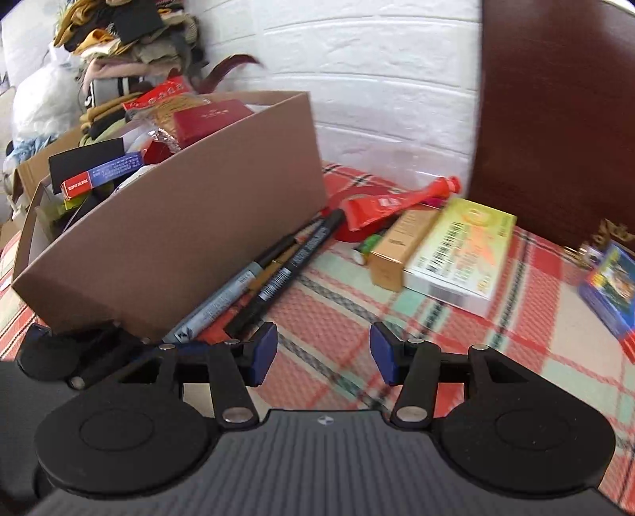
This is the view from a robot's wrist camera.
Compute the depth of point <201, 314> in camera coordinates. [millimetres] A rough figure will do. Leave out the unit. 204
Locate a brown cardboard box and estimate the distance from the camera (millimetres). <206, 222>, 197 millimetres
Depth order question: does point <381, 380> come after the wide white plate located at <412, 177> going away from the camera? no wide white plate in view
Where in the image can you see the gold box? <401, 246>
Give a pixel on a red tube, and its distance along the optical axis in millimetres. <397, 203>, 255 millimetres
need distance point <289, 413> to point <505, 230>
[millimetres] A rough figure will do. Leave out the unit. 239
